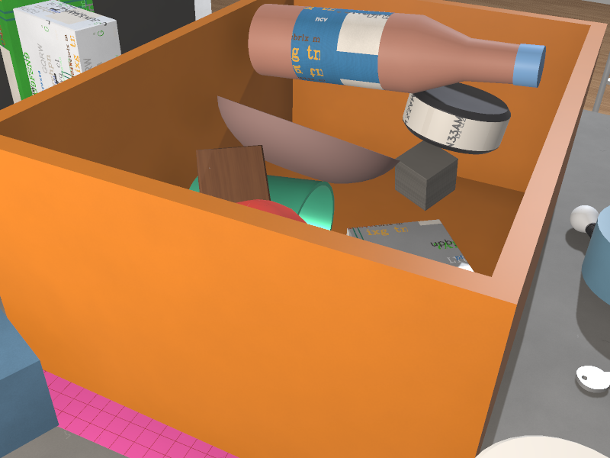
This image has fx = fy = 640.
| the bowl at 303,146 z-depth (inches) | 17.3 |
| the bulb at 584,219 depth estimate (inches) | 22.4 |
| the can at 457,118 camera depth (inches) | 19.7 |
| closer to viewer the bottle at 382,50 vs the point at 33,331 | point at 33,331 |
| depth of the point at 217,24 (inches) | 20.8 |
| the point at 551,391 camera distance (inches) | 16.8 |
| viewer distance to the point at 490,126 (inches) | 20.0 |
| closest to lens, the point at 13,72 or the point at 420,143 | point at 420,143 |
